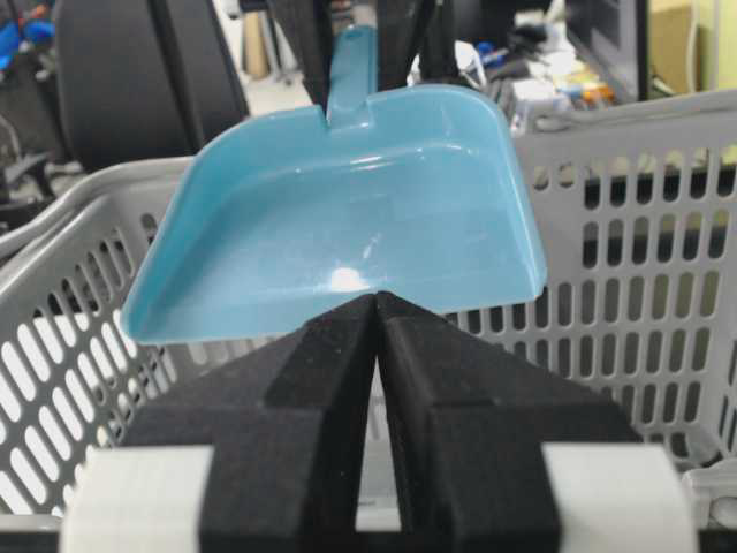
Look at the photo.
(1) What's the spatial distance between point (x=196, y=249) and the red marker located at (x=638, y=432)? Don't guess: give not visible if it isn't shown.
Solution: not visible
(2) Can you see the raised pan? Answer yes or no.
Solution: yes
